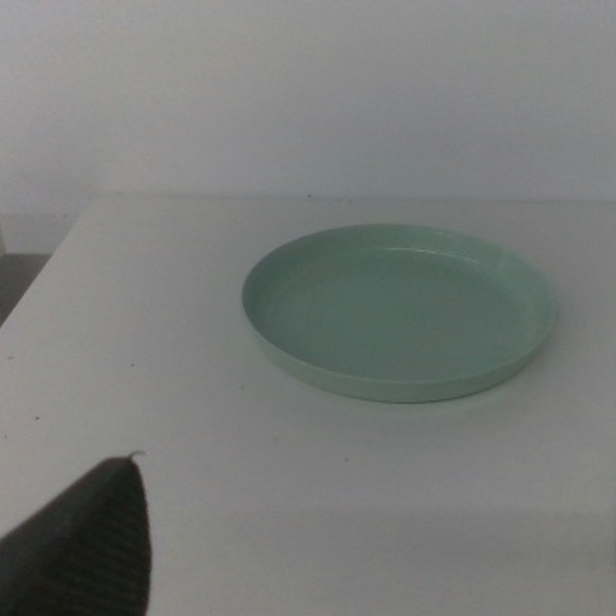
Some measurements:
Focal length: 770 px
Q: Does the TCP fall short of the green bowl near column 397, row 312 after 70 centimeters along its heading? Write 1 for yes and 0 for no.
A: 0
Q: What lateral correction lines the TCP up with the green bowl? Report lengths in centimetres. Just the number. Use signs: + is right.
A: +2.1
